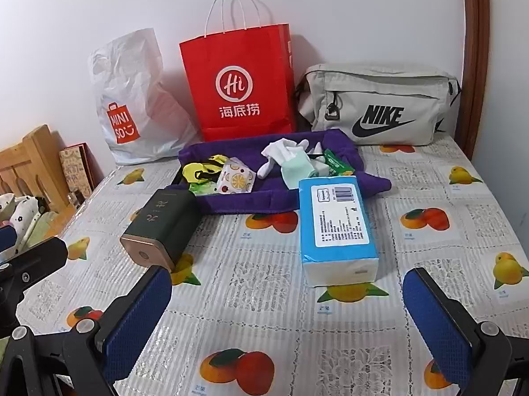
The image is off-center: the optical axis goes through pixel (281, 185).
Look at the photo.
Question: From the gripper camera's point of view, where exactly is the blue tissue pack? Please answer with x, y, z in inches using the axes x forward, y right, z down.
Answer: 11.9, 2.3, 2.8

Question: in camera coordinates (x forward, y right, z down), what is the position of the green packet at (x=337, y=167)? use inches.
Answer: 19.1, 3.5, -1.6

